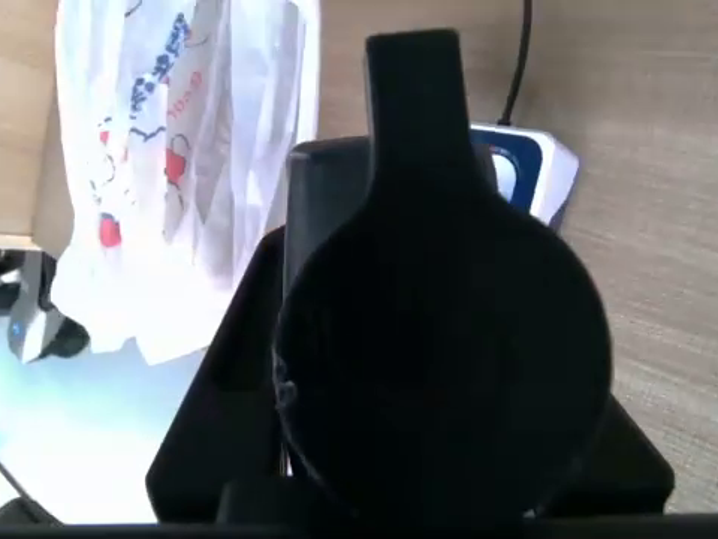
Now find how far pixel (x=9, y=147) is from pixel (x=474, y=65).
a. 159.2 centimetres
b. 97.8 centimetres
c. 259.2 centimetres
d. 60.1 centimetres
d
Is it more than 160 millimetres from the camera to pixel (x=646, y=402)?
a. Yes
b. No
a
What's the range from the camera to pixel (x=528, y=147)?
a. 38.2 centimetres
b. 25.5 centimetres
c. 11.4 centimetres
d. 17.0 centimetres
b
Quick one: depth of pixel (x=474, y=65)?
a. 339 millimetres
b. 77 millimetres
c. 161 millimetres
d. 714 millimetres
a
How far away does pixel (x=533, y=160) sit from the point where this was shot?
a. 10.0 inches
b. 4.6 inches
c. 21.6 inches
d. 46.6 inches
a
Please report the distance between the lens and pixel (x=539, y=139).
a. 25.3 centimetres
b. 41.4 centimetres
a
